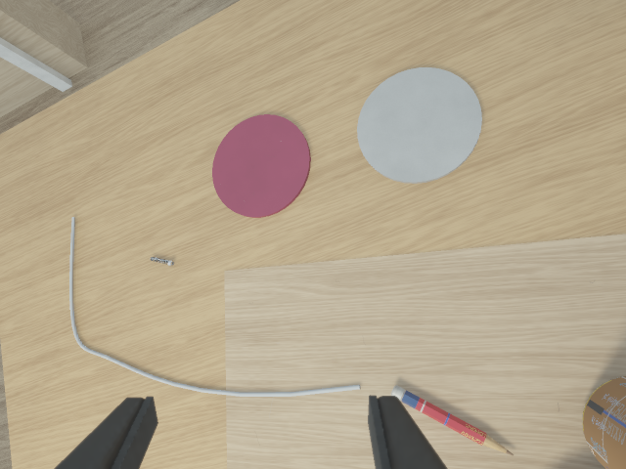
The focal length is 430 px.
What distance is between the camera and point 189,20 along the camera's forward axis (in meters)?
1.594

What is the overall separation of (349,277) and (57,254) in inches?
12.57

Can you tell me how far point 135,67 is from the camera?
46.3cm

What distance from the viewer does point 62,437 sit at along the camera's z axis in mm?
412

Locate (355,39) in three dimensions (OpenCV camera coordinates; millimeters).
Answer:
(37, -174, 386)

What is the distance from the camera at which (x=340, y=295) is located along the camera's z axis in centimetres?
35.1

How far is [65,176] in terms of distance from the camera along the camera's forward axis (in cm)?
46.8

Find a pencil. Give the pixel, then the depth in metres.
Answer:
(447, 419), 0.304 metres

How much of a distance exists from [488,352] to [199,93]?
1.147 feet

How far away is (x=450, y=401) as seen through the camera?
313 mm

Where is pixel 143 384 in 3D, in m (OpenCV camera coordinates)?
(-0.157, 0.139, 0.394)

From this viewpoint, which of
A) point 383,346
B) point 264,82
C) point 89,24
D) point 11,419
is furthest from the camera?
point 89,24

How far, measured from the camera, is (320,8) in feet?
1.322

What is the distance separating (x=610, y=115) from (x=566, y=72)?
0.045 metres

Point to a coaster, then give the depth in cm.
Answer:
[420,125], 35.1 cm

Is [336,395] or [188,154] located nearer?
[336,395]

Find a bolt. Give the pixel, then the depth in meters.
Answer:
[163, 261], 0.404 meters

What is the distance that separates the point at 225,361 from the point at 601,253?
298 mm

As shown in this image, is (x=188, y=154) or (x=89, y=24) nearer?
(x=188, y=154)

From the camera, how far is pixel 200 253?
39.9 centimetres
